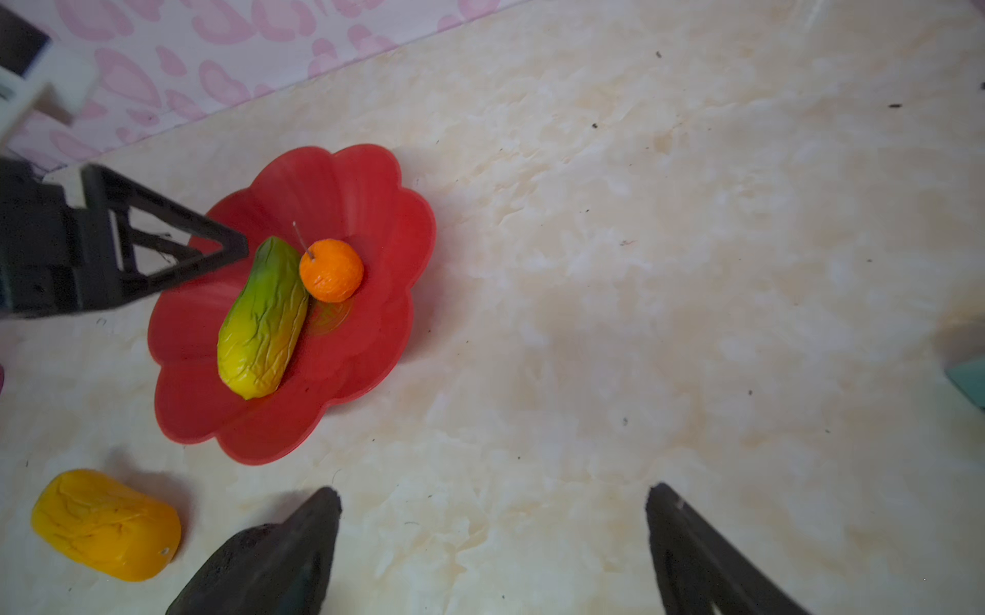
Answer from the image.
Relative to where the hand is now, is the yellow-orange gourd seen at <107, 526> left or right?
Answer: Left.
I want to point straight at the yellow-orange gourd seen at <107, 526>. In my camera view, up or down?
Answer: Down.
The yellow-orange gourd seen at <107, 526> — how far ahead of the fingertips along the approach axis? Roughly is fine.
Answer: 0.09 m.
